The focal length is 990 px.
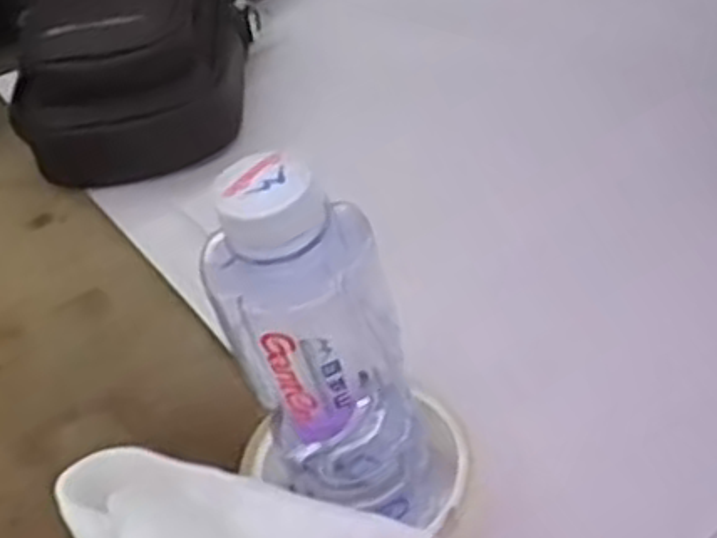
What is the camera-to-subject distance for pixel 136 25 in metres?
0.566

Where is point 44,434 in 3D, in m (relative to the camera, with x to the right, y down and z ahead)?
(-0.146, 0.078, 0.477)

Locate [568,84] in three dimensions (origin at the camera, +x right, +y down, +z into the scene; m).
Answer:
(0.141, -0.123, 0.657)

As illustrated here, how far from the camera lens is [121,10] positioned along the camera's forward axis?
1.856 ft

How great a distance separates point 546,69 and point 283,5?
0.202 m

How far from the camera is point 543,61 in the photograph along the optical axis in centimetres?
66.3

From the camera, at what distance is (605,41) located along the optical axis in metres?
0.645

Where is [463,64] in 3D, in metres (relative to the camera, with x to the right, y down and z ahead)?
(0.074, -0.143, 0.696)

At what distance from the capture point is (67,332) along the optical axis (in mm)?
520

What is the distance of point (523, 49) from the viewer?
671mm

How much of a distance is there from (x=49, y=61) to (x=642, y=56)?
0.360 metres

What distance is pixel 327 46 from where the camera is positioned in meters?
0.733

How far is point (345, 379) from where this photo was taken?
0.327 metres

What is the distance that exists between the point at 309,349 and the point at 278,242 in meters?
0.037

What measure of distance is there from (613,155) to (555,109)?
0.175ft

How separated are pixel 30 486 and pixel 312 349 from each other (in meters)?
0.209

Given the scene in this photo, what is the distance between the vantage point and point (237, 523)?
0.372 m
